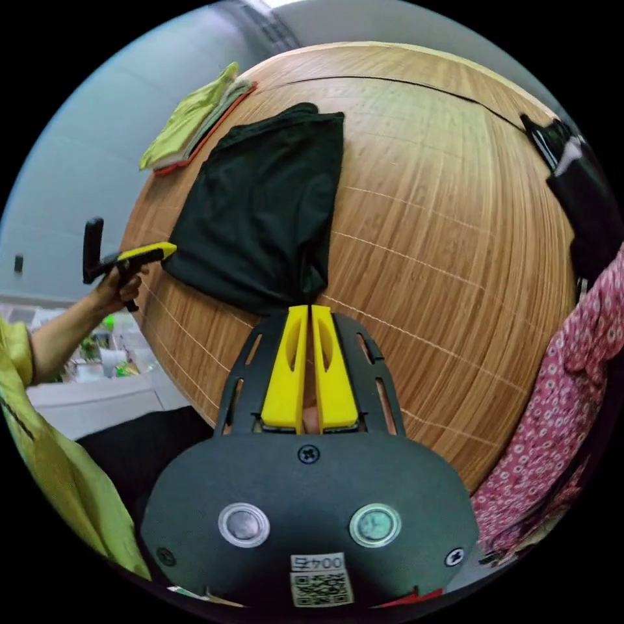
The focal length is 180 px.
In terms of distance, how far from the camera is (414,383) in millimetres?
135

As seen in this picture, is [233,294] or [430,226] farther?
[233,294]

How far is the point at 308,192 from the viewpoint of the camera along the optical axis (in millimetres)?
169

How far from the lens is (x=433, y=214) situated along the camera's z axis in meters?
0.13

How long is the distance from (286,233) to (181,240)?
214mm

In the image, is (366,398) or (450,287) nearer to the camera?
(366,398)

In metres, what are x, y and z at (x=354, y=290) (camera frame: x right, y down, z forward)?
(0.036, -0.022, 0.158)

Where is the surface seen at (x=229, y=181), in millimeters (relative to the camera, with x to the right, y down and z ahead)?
(-126, -200, 210)

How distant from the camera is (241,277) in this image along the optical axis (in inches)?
7.46

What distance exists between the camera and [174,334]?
0.25 meters

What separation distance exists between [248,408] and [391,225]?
0.18m

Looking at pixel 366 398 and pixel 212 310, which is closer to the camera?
pixel 366 398

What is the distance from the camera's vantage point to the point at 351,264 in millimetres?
160

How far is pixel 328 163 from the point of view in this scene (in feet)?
0.54

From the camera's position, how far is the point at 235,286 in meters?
0.20

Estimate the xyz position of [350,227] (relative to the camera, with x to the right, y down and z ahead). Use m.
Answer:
(0.035, -0.085, 0.161)

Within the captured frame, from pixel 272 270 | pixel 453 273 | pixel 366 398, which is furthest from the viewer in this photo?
pixel 272 270

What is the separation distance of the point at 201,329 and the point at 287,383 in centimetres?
20.8

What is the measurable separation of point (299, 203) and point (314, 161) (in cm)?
6.5

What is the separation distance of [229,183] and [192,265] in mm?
134

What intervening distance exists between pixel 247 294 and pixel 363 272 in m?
0.12

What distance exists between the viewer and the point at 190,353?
0.23 m

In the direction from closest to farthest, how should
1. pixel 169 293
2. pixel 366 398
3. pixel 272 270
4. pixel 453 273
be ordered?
pixel 366 398 → pixel 453 273 → pixel 272 270 → pixel 169 293
